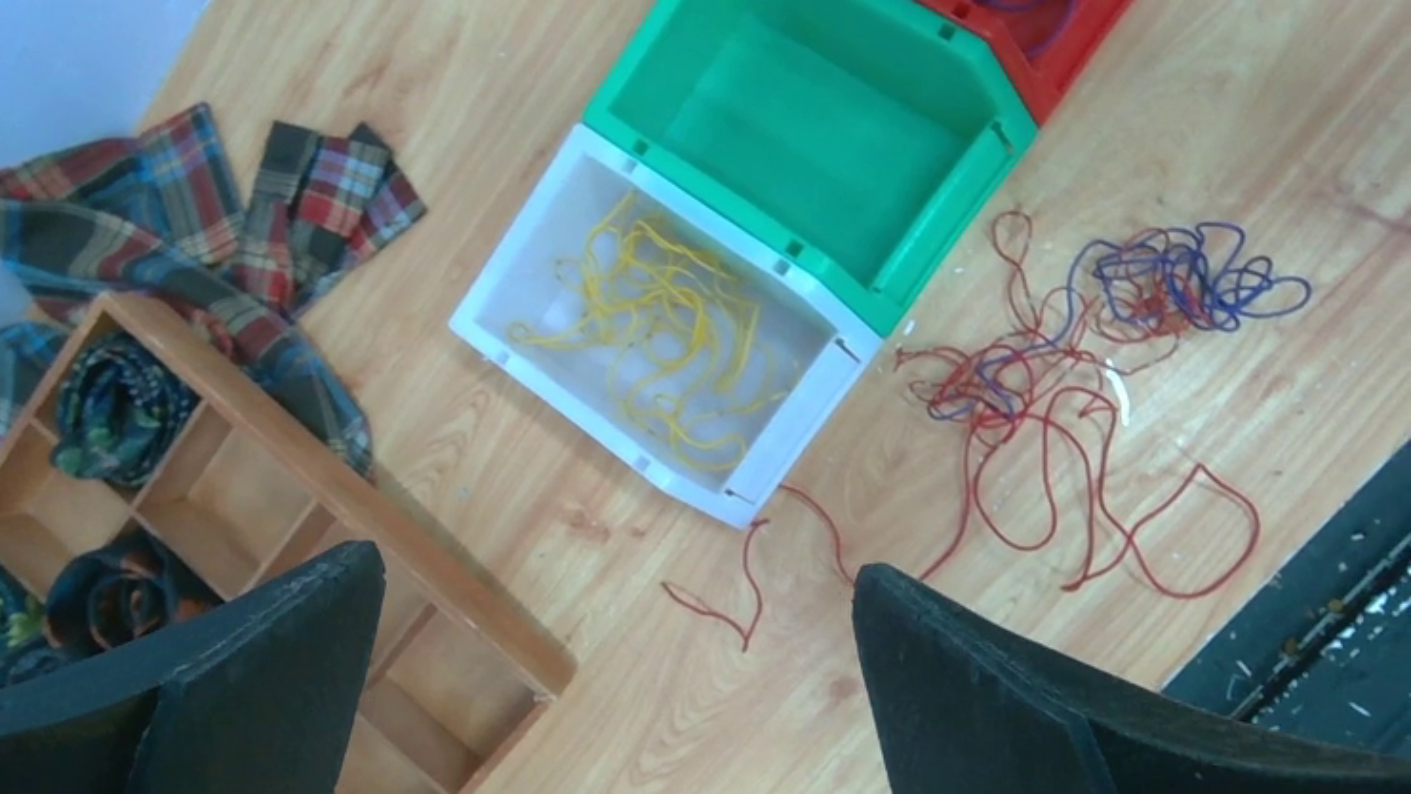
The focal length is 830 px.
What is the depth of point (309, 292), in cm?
51.9
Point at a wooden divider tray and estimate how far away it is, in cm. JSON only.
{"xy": [252, 499], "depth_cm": 50.9}
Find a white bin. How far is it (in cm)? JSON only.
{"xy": [606, 172], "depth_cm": 40.5}
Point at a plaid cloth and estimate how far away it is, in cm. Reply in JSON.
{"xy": [124, 404], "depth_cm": 45.5}
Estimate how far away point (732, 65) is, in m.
0.454
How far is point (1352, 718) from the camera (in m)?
0.389
